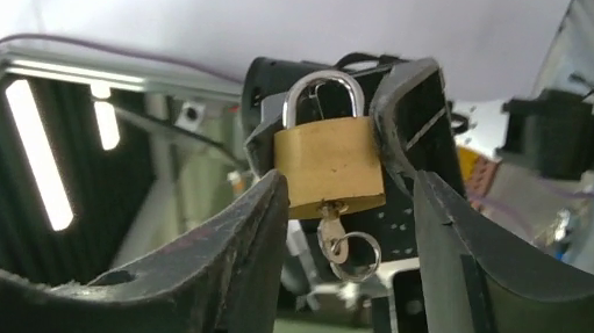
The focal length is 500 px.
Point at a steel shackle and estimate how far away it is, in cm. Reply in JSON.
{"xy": [324, 75], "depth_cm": 20.7}
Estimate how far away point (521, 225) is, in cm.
81.9
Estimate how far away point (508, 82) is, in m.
0.857
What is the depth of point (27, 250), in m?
3.068
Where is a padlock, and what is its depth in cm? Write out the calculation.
Pixel: (328, 163)
Endpoints: (275, 156), (372, 133)
Span in pixels = sqrt((372 - 275)^2 + (156 - 133)^2) = 100 px
Physical span: about 3.3 cm
Distance = focal length * physical span / span in pixels = 500 * 3.3 / 100 = 16.5 cm
